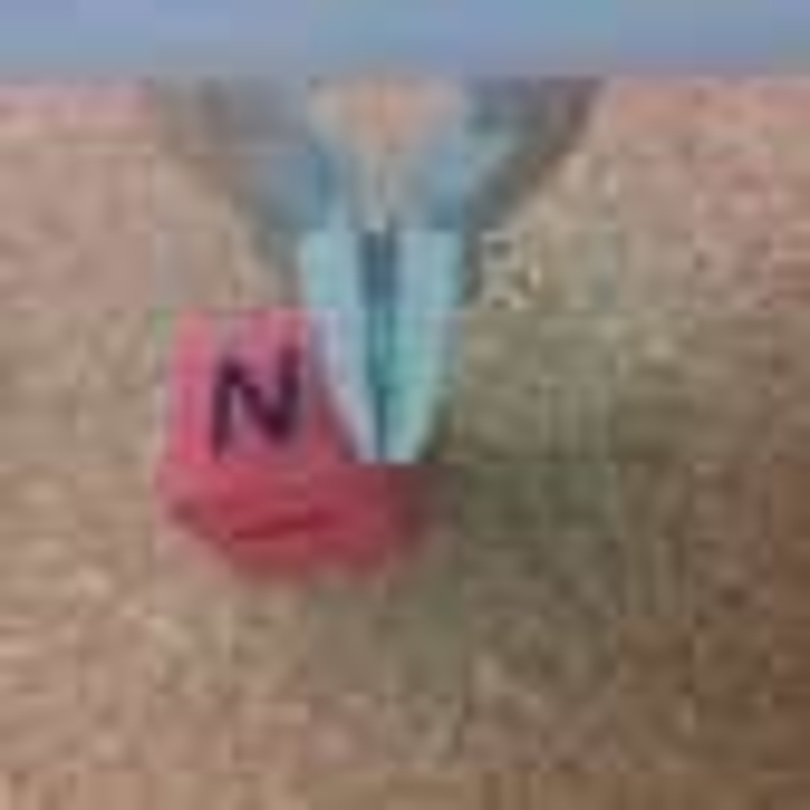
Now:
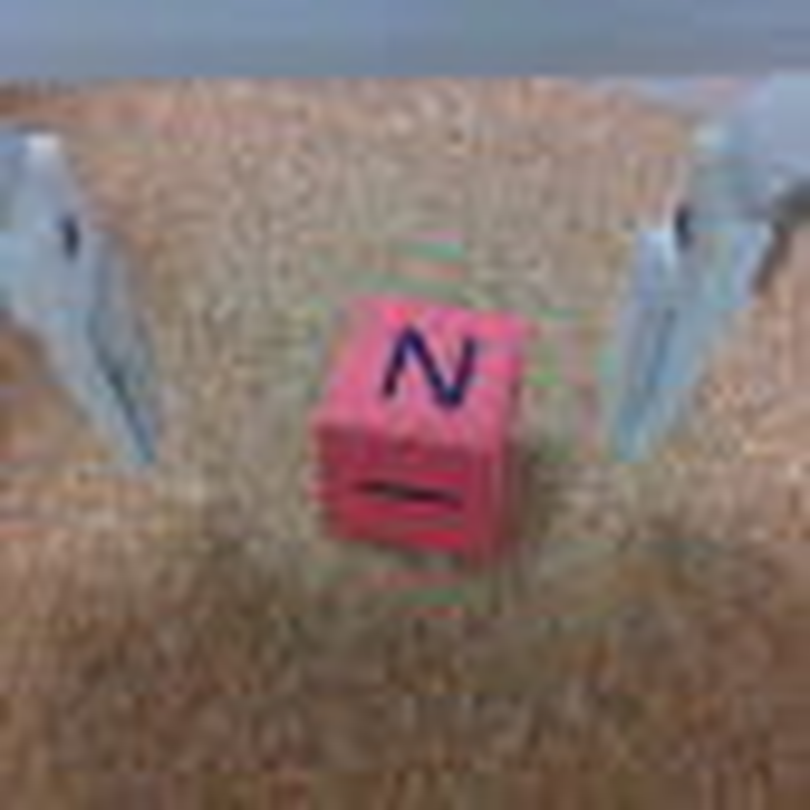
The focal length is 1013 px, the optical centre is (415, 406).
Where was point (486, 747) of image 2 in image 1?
[418, 752]
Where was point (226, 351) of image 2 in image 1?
[82, 423]
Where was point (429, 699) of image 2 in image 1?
[354, 722]
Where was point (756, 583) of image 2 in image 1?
[645, 482]
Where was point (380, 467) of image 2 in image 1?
[227, 521]
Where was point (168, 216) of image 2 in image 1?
out of view
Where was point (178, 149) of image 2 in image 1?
out of view
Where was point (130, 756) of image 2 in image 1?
out of view
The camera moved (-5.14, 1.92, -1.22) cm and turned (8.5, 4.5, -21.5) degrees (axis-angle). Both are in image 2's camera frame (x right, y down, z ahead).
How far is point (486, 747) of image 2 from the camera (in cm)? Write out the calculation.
Match in image 1: (418, 752)
Lens distortion: small
With the camera's turn undone = (418, 752) rotated by (-8.5, -4.5, 21.5) degrees = (172, 890)
Shift in x = 172 − 486 = -314 px
Pixels from centre = 172 − 415 = -243 px
Depth = (focal length × move right − pixels from centre × move ahead) / shift = (1013 × (-5.14) − (-243) × (-1.22)) / (-314) = (-5206.82 − 296.46) / (-314) = -5503.28 / (-314) = 17.5 cm
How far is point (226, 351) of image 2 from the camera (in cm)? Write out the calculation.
Match in image 1: (82, 423)
Lens distortion: small
With the camera's turn undone = (82, 423) rotated by (-8.5, -4.5, 21.5) degrees = (-19, 430)
Shift in x = -19 − 226 = -245 px
Pixels from centre = -19 − 415 = -434 px
Depth = (focal length × move right − pixels from centre × move ahead) / shift = (1013 × (-5.14) − (-434) × (-1.22)) / (-245) = (-5206.82 − 529.48) / (-245) = -5736.3 / (-245) = 23.4 cm
